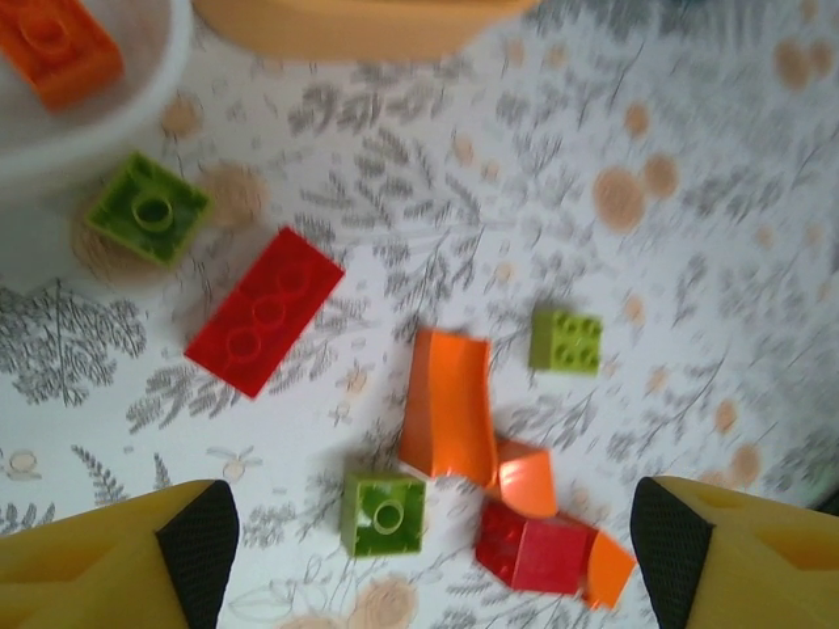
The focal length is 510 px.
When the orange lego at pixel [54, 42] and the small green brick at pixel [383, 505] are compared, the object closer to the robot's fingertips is the small green brick.
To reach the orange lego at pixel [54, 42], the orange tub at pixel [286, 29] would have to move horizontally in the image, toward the left.
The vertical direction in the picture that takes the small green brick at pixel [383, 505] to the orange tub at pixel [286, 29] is up.
